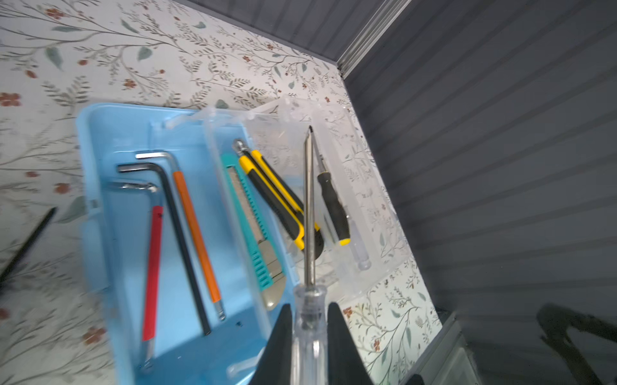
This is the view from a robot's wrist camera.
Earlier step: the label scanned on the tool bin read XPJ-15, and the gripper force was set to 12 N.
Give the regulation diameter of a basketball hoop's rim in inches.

18 inches

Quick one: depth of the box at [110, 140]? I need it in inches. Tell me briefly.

The box at [110, 140] lies at roughly 9.3 inches from the camera.

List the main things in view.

Screwdrivers, hex keys, cutters, bins, patterned tablecloth

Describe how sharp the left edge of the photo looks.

Blurry, with visible smearing

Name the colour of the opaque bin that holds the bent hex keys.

Light blue

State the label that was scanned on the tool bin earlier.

The label scanned on the tool bin was XPJ-15.

